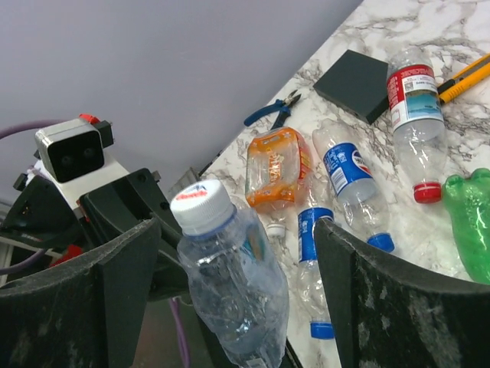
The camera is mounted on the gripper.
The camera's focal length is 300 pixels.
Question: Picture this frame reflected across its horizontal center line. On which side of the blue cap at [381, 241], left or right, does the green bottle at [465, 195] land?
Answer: right

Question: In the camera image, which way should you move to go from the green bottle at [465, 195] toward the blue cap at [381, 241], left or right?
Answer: left

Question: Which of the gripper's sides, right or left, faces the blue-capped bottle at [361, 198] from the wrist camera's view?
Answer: right

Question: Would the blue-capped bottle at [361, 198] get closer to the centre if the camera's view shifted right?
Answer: yes

